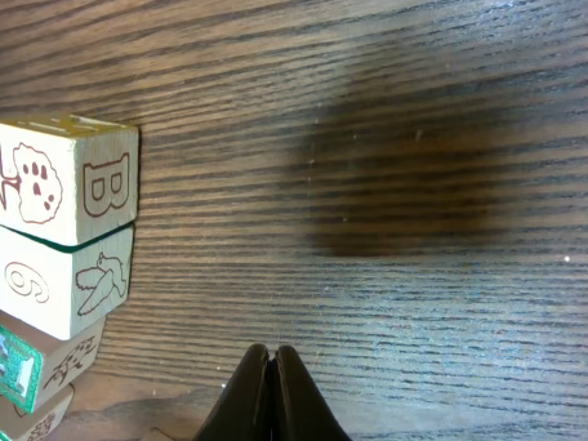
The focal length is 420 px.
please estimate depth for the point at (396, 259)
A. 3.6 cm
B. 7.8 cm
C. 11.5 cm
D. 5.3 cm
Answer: C. 11.5 cm
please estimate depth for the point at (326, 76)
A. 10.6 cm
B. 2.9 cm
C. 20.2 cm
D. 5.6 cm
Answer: A. 10.6 cm
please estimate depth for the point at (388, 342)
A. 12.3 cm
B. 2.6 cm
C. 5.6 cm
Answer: A. 12.3 cm
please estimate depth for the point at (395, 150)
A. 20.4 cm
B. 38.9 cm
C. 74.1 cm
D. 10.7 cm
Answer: D. 10.7 cm
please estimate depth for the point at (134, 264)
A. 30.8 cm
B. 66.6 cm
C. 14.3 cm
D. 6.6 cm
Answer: C. 14.3 cm
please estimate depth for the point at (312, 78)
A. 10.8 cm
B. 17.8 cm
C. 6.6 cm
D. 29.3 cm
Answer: A. 10.8 cm
